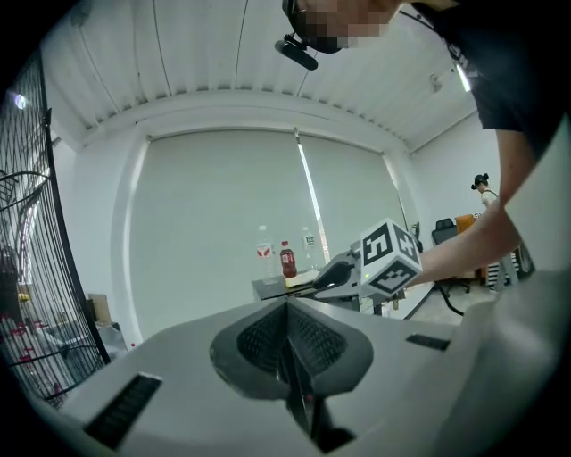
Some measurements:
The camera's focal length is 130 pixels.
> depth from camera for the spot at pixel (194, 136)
112 centimetres
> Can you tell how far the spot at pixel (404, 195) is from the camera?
177 centimetres
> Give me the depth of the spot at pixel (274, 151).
132 centimetres
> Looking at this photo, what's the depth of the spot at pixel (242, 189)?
114 centimetres
